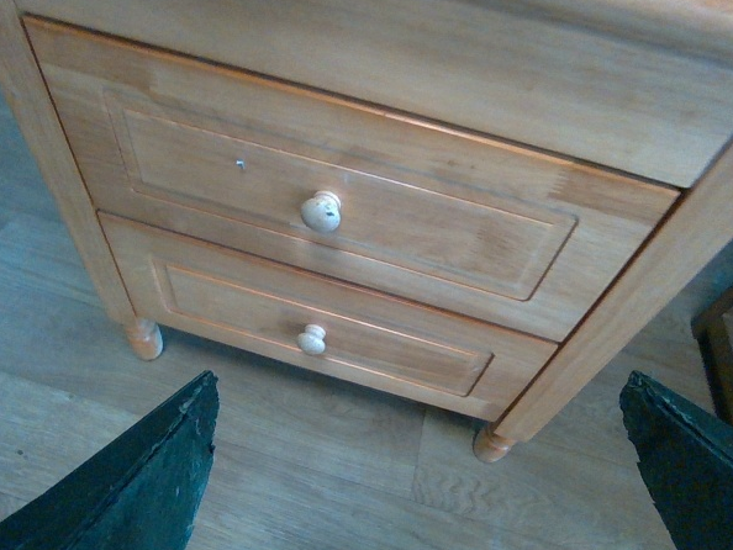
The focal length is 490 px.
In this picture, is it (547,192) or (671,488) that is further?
(547,192)

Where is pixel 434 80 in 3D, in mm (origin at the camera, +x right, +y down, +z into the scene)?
(33, -93, 234)

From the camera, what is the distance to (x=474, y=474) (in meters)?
0.55

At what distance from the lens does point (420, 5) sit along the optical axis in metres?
0.21

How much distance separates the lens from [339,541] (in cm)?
48.4

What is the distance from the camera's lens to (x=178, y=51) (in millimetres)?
263

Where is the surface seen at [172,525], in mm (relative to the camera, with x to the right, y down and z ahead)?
(-32, 42, 81)

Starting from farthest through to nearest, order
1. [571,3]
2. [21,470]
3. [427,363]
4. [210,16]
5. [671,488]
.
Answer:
[21,470] → [427,363] → [210,16] → [571,3] → [671,488]

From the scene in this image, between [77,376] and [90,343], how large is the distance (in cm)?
4.5

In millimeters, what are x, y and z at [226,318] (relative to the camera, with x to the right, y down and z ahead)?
(-129, 40, 454)

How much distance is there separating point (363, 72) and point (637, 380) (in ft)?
0.65

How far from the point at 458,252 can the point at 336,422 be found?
12.72 inches

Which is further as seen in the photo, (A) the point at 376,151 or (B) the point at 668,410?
(A) the point at 376,151

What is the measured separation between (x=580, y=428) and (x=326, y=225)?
466 millimetres

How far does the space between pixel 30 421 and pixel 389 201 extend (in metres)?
0.48

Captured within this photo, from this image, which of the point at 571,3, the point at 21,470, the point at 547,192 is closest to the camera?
the point at 571,3

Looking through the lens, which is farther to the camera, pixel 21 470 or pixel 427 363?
pixel 21 470

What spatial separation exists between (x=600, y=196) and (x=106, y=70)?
0.28 metres

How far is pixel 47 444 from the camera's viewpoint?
1.665 feet

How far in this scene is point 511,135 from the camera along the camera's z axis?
24.6 centimetres

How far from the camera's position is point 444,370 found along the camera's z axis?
425 mm

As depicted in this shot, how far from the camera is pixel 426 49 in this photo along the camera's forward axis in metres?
0.22

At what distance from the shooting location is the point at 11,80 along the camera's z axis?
304 millimetres
